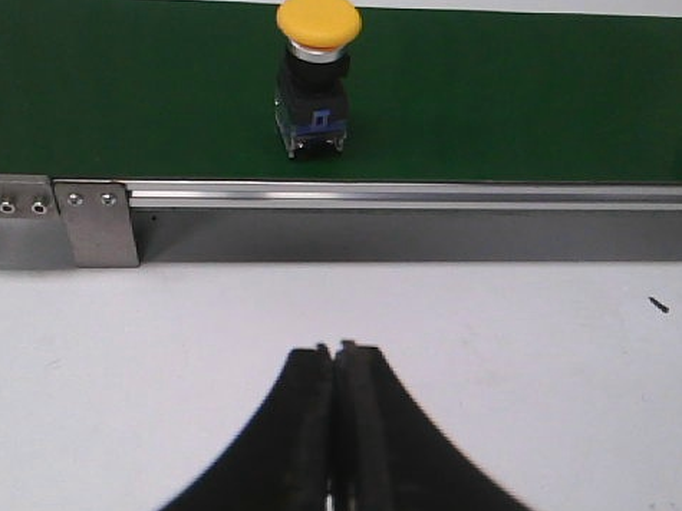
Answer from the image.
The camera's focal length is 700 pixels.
farther from viewpoint the surface at (651, 36) vs the surface at (296, 134): The surface at (651, 36).
distance the surface at (336, 17) to the surface at (554, 125): 5.8 inches.
the surface at (651, 36) distance from the surface at (533, 221): 5.7 inches.
the surface at (484, 315) or the surface at (336, 17) in front: The surface at (336, 17).
depth to the surface at (533, 221): 17.5 inches.
true distance the surface at (239, 134) to the surface at (484, 315): 6.6 inches.
the surface at (554, 125) z-depth: 15.6 inches.
